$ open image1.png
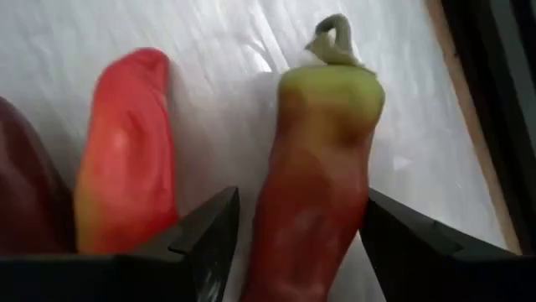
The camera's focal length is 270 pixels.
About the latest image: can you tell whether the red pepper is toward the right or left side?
left
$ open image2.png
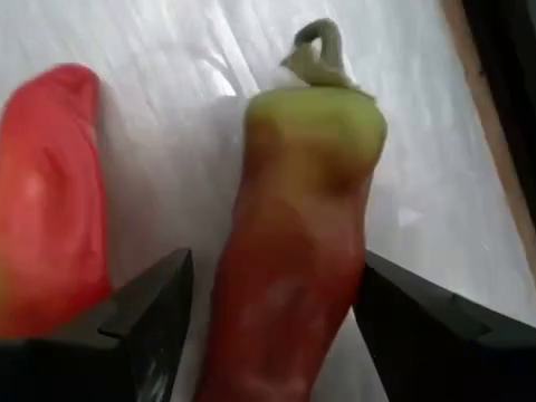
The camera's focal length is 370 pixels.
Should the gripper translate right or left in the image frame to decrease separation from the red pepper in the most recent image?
left
